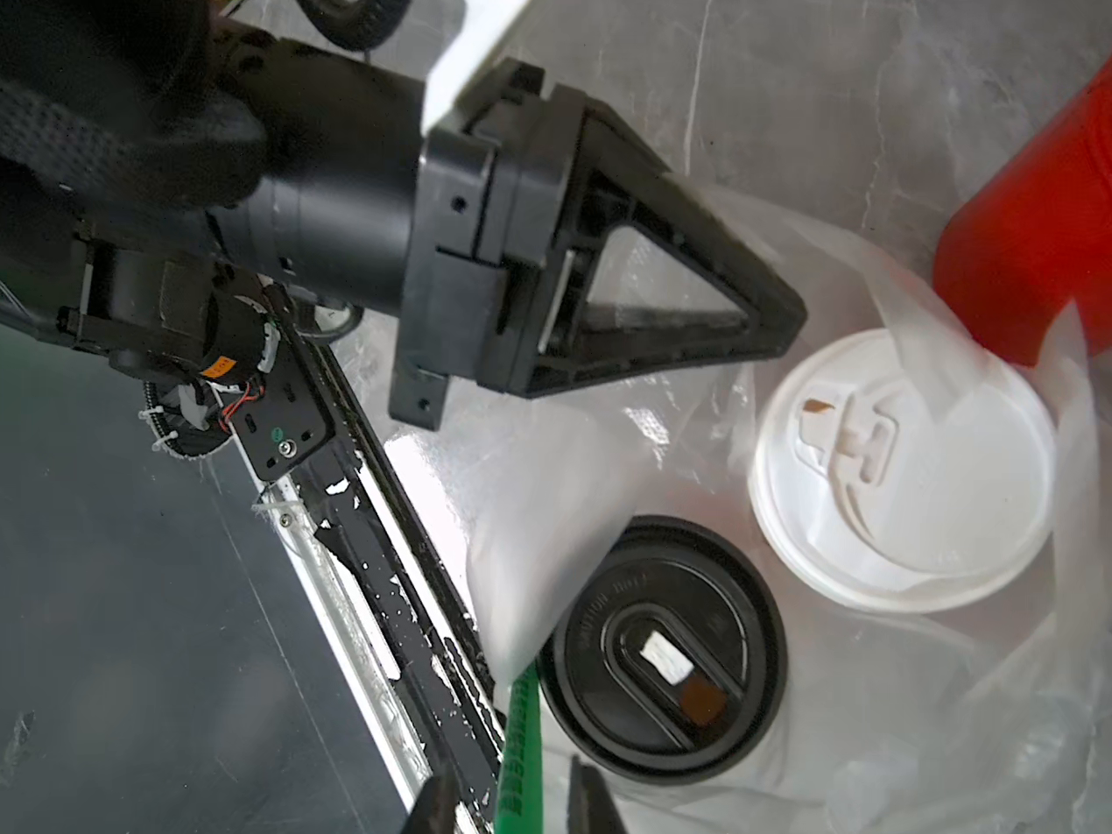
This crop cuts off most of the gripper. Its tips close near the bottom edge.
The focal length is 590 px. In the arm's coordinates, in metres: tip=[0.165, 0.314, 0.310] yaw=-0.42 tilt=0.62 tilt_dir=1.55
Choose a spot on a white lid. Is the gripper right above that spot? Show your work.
White lid: pixel (903, 472)
Where the gripper would land: (497, 809)
Gap right in the picture ~ 0.099 m
Gap up in the picture ~ 0.060 m
Picture right, in the arm's axes = (cos(yaw), sin(yaw)) = (cos(-0.42), sin(-0.42)) = (0.913, -0.408)
Picture up, in the arm's axes = (-sin(yaw), cos(yaw)) = (0.408, 0.913)
Move = gap right * picture right + gap up * picture up = 0.099 * (0.913, -0.408) + 0.060 * (0.408, 0.913) = (0.115, 0.014) m
Target = tip + move = (0.165, 0.314) + (0.115, 0.014) = (0.280, 0.328) m
Distance to move = sqrt(0.115**2 + 0.014**2) = 0.116 m
Lined up (within 0.02 m)? 0.116 >= 0.02, so no
